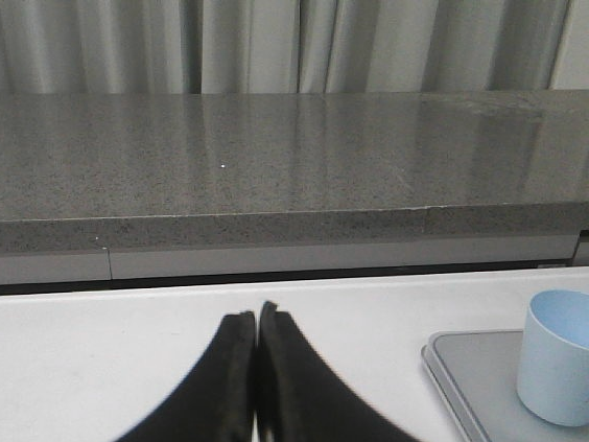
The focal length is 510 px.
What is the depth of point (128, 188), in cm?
64.1
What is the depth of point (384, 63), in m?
1.192
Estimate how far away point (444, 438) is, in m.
0.425
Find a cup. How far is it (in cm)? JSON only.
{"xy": [552, 375], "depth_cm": 37.8}
